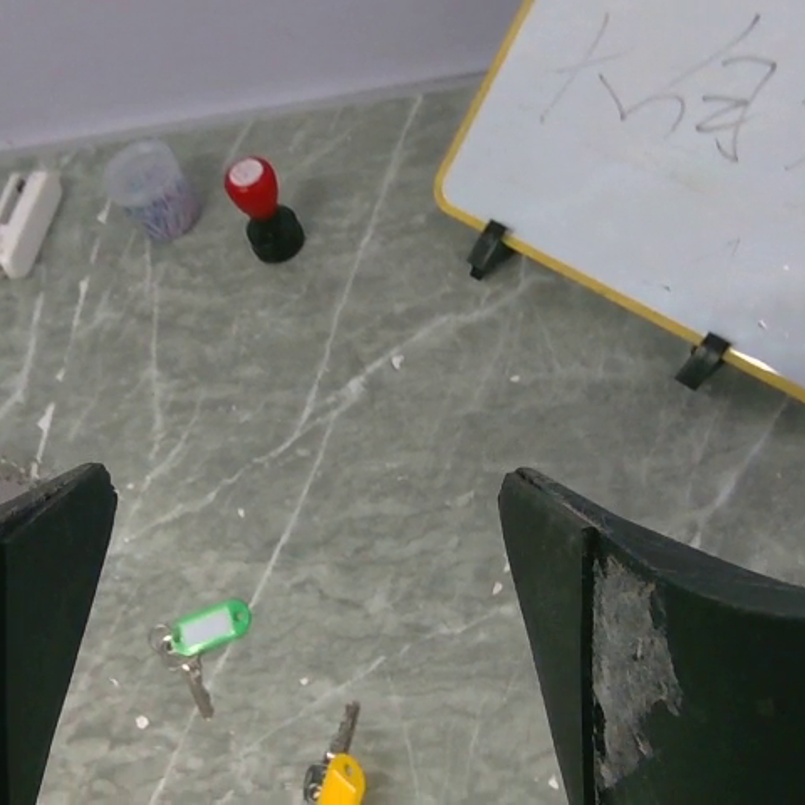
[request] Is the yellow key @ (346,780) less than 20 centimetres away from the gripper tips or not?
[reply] No
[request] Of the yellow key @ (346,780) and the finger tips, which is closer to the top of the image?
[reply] The finger tips
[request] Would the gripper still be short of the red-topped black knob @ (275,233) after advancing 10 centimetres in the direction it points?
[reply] Yes
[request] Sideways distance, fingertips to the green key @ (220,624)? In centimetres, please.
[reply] 6.2 to the left
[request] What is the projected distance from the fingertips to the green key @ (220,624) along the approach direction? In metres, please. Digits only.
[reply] 0.060
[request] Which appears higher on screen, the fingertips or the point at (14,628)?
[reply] The fingertips
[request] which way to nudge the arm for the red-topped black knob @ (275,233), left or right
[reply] left
